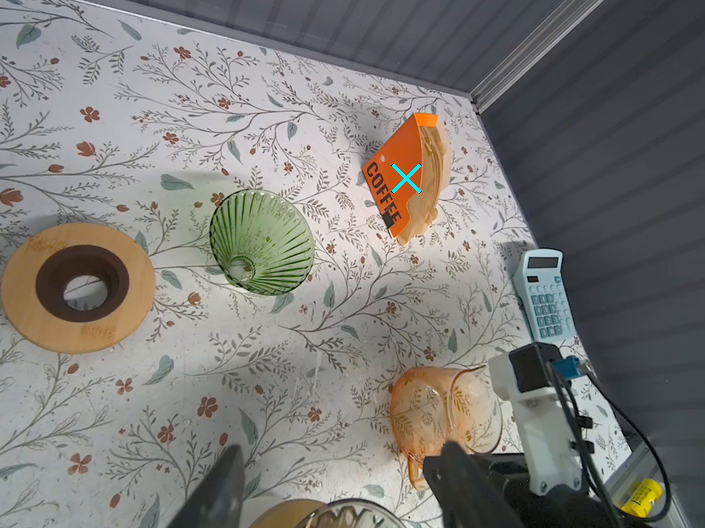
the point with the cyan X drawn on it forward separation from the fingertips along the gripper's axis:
0.41 m
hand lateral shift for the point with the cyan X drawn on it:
Right: 0.09 m
